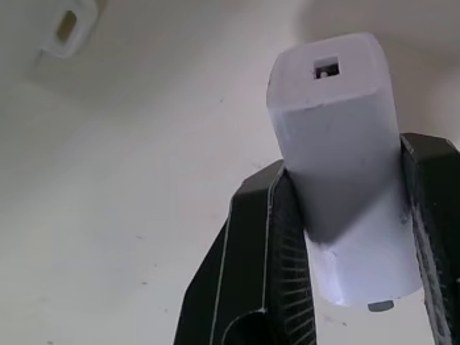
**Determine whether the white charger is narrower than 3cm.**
Yep.

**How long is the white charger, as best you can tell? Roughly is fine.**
Approximately 5cm.

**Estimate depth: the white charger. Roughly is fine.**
Approximately 9cm.

